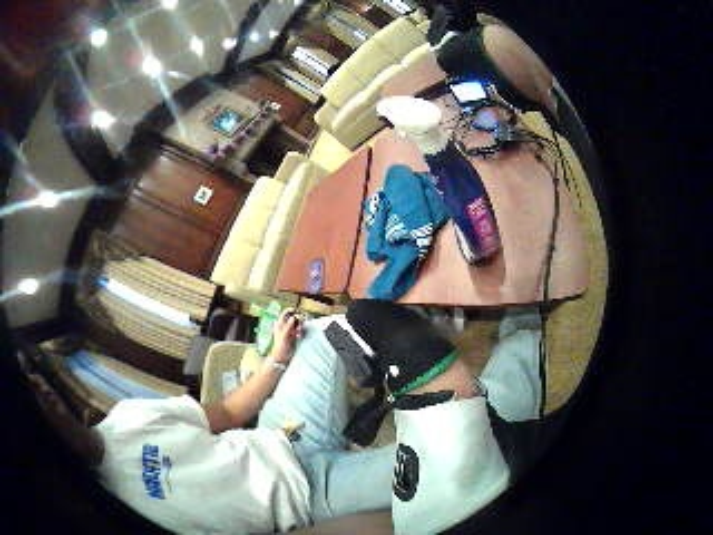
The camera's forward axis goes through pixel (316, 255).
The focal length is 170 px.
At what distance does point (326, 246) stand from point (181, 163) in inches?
147.54

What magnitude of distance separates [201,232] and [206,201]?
605 mm

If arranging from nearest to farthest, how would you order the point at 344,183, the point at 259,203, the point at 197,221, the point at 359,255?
the point at 359,255 → the point at 344,183 → the point at 259,203 → the point at 197,221

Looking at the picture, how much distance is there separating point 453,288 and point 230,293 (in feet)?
4.81

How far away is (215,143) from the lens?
2714mm

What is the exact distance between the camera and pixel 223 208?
2.95 metres

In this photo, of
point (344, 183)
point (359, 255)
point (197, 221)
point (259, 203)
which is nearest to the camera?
point (359, 255)

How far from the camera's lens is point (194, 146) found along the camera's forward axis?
8.382ft

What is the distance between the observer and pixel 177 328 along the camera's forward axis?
7.288ft

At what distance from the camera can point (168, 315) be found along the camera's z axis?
7.190 feet

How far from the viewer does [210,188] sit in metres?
2.85

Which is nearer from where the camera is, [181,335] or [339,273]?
[339,273]

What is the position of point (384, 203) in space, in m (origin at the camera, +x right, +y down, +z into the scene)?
(0.196, -0.151, 0.470)

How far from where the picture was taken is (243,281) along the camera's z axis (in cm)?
158.7

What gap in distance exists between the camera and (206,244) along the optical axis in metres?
2.75

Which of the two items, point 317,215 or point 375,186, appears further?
point 317,215

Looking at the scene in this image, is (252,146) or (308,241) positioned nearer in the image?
(308,241)

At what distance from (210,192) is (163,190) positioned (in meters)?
0.96

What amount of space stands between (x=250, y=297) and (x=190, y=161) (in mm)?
3251

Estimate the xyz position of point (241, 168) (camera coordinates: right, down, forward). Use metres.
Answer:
(-1.432, -1.686, 2.928)

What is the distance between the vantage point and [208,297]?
2541 millimetres

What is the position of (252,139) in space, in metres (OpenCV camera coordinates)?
(-1.286, -2.367, 2.946)

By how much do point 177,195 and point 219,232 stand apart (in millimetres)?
1154
